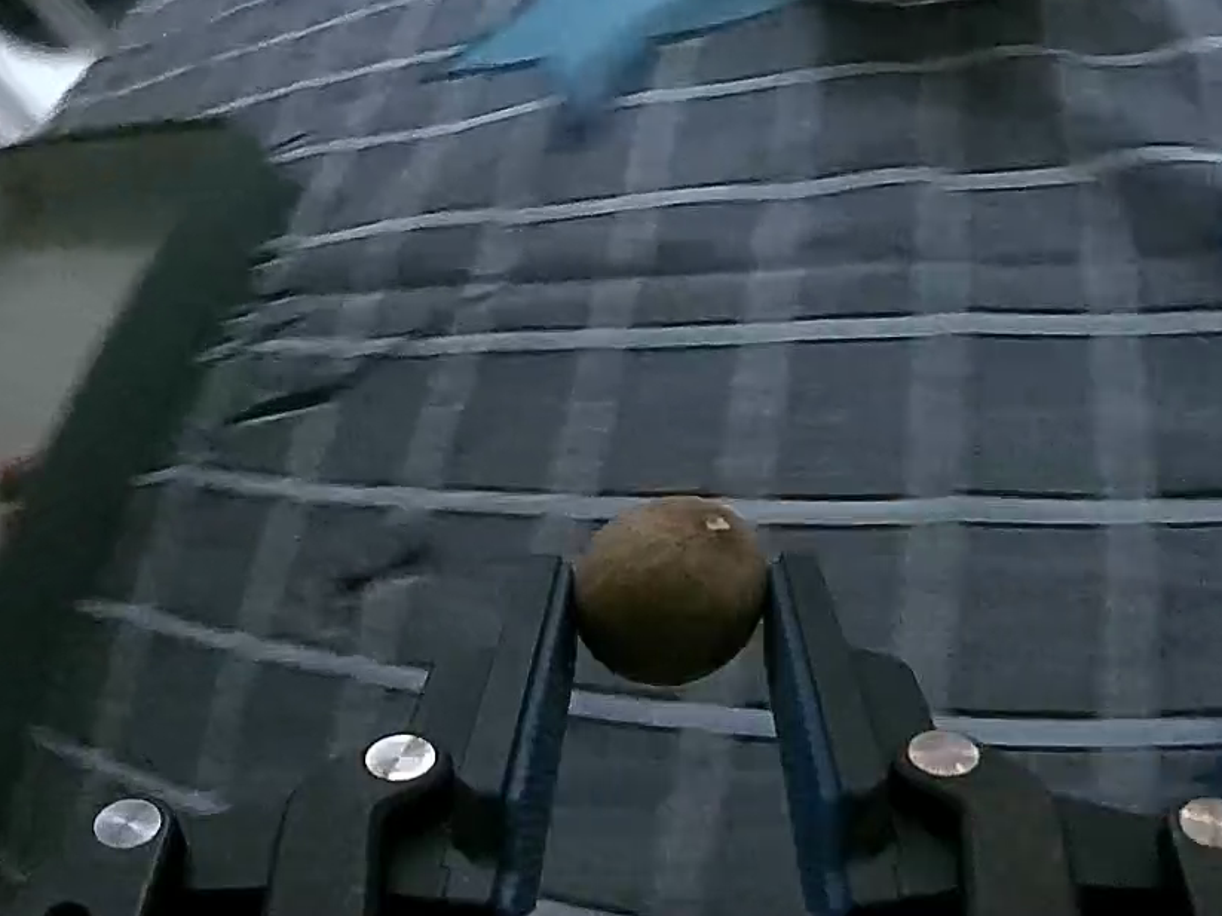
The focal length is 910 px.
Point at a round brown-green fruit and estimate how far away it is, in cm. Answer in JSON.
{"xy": [673, 576], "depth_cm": 10.2}
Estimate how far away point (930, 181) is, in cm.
21.2
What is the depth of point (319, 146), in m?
0.301
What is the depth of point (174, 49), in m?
0.407
